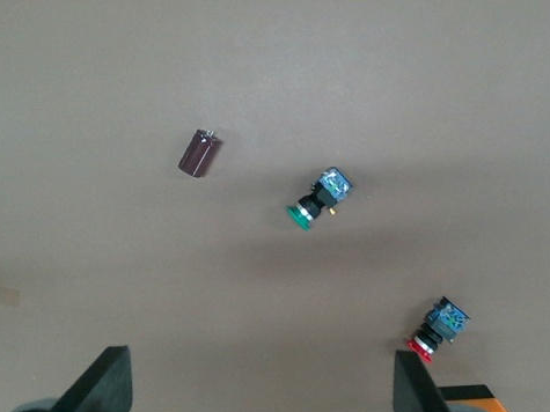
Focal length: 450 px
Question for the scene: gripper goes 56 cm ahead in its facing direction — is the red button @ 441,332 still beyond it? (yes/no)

No.

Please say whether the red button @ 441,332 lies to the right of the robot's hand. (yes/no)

Yes.

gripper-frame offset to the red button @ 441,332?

19.3 cm right; 15.1 cm down; 36.5 cm forward.

